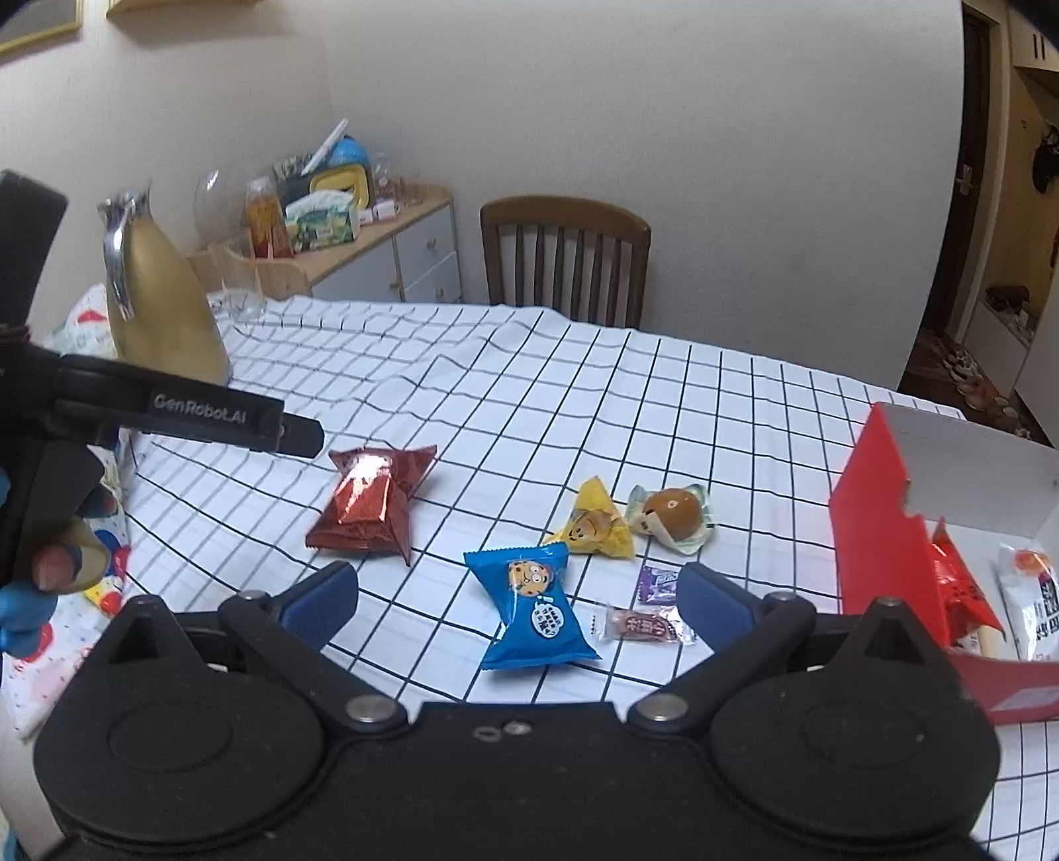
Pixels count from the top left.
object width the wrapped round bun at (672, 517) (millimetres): 44
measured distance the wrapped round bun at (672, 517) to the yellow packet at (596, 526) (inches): 2.2
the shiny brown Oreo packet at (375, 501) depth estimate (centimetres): 32.3
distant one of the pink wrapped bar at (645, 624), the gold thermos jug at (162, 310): gold thermos jug
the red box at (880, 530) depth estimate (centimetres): 24.9
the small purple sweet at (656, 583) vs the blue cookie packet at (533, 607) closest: blue cookie packet
